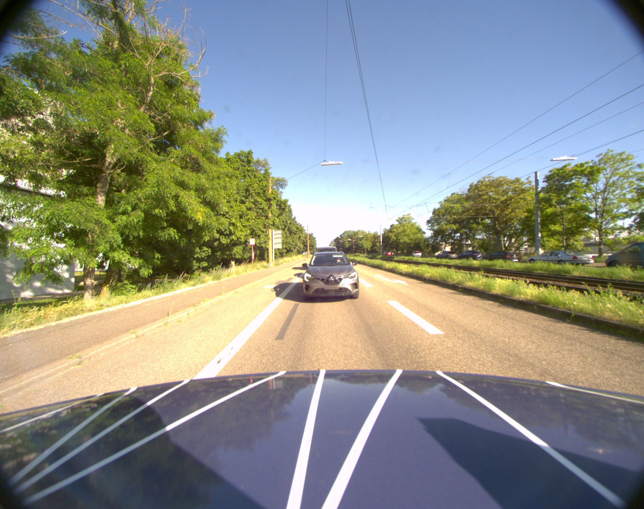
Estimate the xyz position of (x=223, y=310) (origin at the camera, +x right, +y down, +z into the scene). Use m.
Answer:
(-3.16, 1.68, 7.15)

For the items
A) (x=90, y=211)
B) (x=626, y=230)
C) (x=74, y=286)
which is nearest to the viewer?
(x=90, y=211)

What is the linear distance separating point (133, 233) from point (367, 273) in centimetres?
1403

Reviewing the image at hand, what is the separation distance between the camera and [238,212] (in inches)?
581

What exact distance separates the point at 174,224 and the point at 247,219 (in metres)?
5.86

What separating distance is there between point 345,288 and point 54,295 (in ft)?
81.3

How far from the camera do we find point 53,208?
22.9 feet

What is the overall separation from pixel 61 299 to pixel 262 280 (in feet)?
46.9

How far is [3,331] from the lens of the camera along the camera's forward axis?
4797 millimetres

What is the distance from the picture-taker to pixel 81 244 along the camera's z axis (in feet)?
29.5

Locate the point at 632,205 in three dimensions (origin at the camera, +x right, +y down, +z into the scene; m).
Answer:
(31.71, -5.29, 23.17)

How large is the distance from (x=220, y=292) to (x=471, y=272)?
639 inches

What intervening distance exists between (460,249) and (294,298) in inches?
1902

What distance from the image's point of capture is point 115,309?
7130mm

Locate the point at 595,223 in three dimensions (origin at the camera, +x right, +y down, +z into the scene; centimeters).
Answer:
(3151, -388, 2619)

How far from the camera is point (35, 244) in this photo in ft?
21.6

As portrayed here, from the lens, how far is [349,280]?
6888 mm

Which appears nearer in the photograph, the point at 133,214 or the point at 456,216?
the point at 133,214

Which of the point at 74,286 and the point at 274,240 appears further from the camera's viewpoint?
the point at 274,240

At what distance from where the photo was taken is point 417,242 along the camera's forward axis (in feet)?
216

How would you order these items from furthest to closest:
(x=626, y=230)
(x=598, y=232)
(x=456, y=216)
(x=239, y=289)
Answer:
(x=456, y=216), (x=598, y=232), (x=626, y=230), (x=239, y=289)

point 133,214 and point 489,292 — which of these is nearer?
point 489,292

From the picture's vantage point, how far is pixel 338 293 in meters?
6.65
